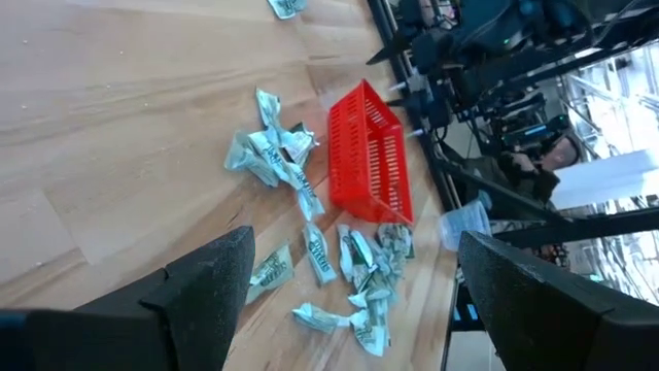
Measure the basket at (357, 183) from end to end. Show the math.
True span ≈ 15.5 cm
Opposite edges: (357, 87), (373, 221)
Span in the image = √((373 − 357)² + (221 − 87)²) = 135 px
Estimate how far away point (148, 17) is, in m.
0.23
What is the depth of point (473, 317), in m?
0.84
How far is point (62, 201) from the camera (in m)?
0.16
